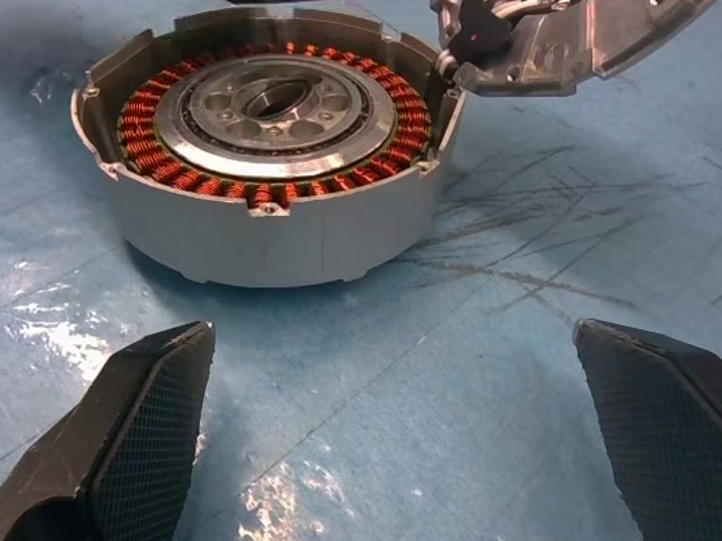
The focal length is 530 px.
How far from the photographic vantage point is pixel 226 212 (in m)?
0.11

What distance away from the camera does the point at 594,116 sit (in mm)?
194

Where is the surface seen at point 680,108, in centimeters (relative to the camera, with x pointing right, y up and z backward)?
(11.8, 6.0, -20.1)

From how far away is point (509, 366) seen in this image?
0.401 feet

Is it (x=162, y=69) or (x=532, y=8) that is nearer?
(x=532, y=8)

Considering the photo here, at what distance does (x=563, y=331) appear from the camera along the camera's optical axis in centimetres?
13.0

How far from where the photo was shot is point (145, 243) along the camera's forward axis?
4.80 inches

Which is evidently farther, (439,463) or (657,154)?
(657,154)

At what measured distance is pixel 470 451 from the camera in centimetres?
10.8

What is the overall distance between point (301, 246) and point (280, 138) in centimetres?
3.3

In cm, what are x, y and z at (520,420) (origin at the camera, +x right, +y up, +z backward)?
(3.4, -3.2, -11.3)

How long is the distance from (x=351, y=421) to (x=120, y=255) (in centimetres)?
7.6

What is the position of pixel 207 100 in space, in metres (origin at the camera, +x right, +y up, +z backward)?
(-0.040, 0.045, -0.138)

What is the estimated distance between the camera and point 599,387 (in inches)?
3.74

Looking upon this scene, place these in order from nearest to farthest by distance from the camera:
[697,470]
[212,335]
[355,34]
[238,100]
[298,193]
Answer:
[697,470], [212,335], [298,193], [238,100], [355,34]

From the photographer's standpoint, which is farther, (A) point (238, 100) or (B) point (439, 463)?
(A) point (238, 100)

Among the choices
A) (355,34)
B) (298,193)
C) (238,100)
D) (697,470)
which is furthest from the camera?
(355,34)

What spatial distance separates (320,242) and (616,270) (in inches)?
3.26

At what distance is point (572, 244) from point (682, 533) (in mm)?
90

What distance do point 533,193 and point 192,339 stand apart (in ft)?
0.38

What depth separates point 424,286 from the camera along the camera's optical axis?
137mm

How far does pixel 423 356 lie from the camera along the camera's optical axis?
0.12 metres
